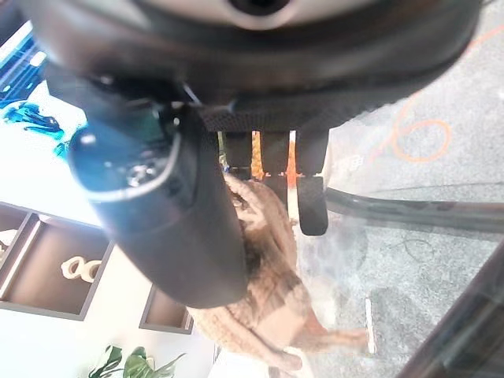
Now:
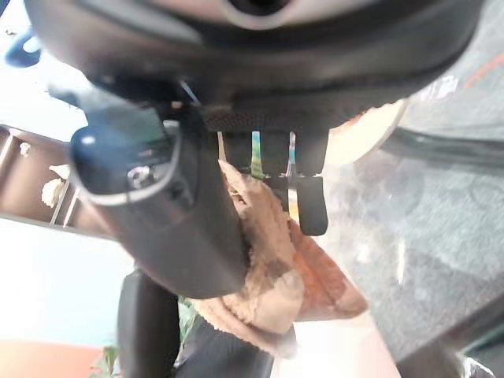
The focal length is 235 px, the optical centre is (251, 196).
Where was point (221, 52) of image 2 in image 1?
on the gripper
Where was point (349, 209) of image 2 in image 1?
[308, 265]
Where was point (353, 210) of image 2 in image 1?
[311, 267]
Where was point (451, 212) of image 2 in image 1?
[393, 265]
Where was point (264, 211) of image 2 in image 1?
moved
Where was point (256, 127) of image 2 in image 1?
on the gripper
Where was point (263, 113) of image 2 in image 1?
on the gripper
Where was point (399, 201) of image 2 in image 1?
[349, 257]
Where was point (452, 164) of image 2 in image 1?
[386, 222]
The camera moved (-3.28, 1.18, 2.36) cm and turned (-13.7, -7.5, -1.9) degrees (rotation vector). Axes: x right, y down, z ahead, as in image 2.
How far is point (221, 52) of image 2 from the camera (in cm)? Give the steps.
In image 1: it moves with the camera, so can't triangulate
Depth ≈ 4.6 cm
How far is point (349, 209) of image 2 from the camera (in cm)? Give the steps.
In image 1: (308, 265)
Lens distortion: small
Corrected for the turn = (308, 265) rotated by (13.7, 7.5, 1.9) degrees = (337, 211)
Disparity in x = 337 - 349 = -12 px
Pixels from centre = 337 - 251 = 86 px
Depth = (focal length · move right - pixels from centre · move ahead) / disparity = (235 · (-3.28) - 86 · 2.36) / (-12) = (-770.8 - 202.96) / (-12) = -973.76 / (-12) = 81.1 cm
